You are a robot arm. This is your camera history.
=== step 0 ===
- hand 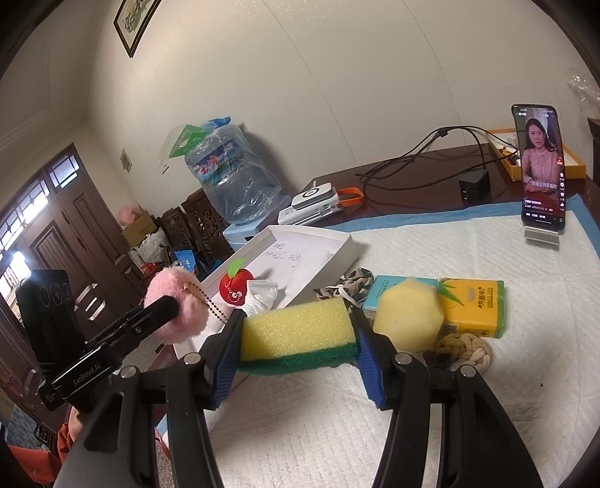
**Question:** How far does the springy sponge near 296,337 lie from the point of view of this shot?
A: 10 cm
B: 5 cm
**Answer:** A

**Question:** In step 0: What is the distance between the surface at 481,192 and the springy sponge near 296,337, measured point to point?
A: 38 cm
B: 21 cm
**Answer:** A

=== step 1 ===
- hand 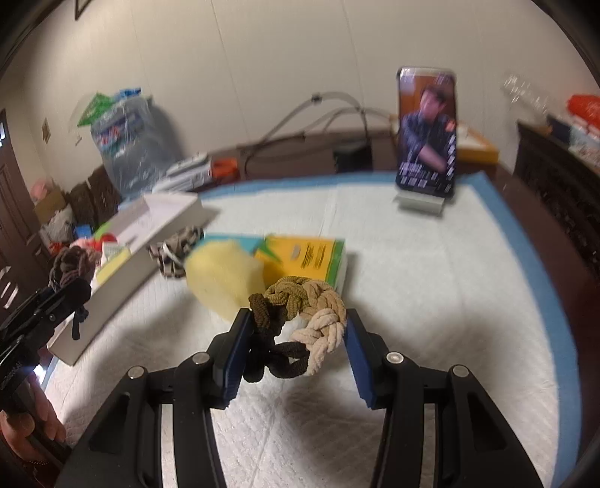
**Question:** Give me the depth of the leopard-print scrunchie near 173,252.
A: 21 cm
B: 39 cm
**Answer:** A

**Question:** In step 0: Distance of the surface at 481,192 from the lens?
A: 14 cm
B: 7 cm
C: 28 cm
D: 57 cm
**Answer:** C

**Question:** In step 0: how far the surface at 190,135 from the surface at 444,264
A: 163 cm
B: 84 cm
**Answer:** B

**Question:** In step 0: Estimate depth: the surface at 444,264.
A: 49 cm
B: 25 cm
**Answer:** B

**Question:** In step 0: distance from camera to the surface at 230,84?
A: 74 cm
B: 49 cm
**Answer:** A

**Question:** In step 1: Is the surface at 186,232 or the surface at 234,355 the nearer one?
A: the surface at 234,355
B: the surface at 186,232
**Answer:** A

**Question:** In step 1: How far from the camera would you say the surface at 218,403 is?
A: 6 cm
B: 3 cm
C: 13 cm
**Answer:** A

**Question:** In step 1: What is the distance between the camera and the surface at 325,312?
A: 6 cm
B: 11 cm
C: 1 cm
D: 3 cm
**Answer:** B

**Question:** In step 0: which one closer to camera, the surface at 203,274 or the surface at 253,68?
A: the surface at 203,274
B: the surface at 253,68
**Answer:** B

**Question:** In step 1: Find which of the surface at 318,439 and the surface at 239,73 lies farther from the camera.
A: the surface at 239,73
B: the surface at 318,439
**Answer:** A

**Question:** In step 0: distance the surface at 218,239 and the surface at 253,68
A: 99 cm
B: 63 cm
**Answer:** A

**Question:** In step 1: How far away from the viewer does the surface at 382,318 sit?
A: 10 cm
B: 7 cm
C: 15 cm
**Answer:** C

